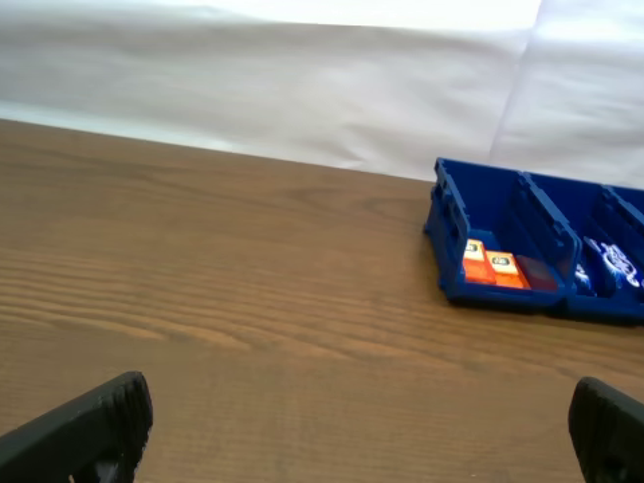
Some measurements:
the spot at column 319, row 154 depth value (cm)	59.9
camera depth of the spot at column 534, row 459 (cm)	26.7
the spot at column 328, row 425 distance from lens (cm)	27.4
range offset the spot at column 365, row 122 behind the spot at column 69, row 450 (cm)	48.8
